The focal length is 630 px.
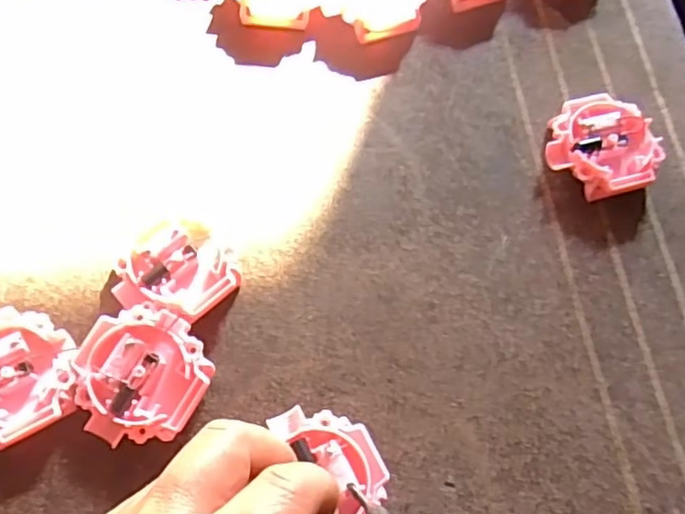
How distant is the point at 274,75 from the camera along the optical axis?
33.3 centimetres

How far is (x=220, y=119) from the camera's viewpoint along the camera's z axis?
1.048ft

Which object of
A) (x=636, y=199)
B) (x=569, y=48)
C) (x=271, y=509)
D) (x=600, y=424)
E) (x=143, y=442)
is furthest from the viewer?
(x=569, y=48)

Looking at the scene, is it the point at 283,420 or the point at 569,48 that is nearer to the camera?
the point at 283,420

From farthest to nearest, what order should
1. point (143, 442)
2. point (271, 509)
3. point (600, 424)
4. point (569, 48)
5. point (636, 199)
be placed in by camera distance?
1. point (569, 48)
2. point (636, 199)
3. point (600, 424)
4. point (143, 442)
5. point (271, 509)

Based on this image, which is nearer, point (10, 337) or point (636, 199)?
point (10, 337)

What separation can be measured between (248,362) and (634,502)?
0.553ft

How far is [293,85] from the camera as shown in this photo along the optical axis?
0.332 m

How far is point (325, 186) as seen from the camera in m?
0.305

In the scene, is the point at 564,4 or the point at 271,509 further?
the point at 564,4

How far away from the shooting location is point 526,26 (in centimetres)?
36.4

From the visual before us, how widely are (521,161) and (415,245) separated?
7.4cm

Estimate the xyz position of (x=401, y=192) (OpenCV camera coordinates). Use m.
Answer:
(0.028, -0.031, 0.310)

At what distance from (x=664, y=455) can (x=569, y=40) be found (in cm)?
22.3

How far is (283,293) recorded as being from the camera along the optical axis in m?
0.281

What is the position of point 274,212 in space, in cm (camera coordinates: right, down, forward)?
(-3.3, -2.1, 29.9)

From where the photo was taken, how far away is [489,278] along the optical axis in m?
0.297

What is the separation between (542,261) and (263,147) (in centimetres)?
14.5

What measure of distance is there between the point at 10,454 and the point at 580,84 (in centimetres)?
32.8

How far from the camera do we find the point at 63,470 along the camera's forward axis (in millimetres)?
238

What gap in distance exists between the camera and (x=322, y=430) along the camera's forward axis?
246mm

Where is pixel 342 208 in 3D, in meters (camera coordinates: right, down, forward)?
(-0.001, -0.022, 0.302)

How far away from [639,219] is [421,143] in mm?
111
